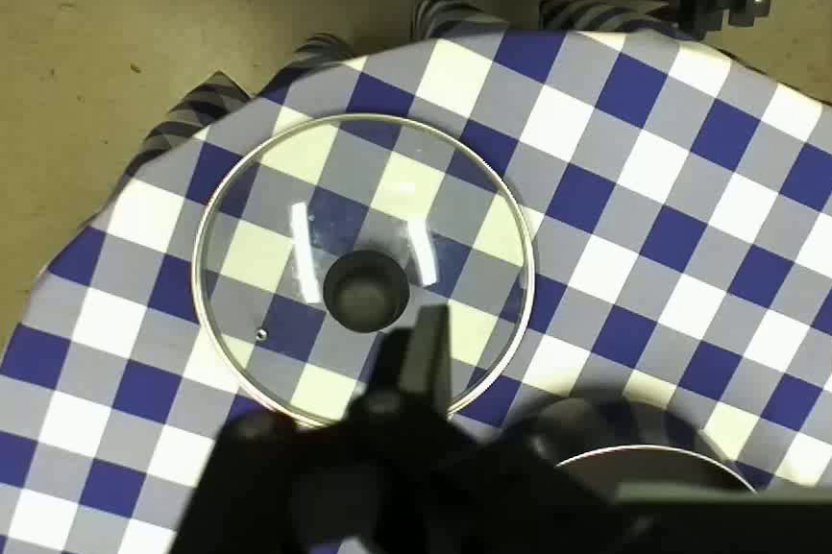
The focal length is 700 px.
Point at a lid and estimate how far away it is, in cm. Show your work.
Position in the image: (364, 228)
Edge pixels: (192, 284), (531, 249)
Size in the image = √((531 - 192)² + (284 - 249)²) = 341 px
Actual size ≈ 24.7 cm
Depth = focal length · actual size / size in the image = 700 · 24.7 / 341 = 50.7 cm
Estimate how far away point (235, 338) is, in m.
0.525
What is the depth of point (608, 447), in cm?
46.7
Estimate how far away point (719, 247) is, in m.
0.549
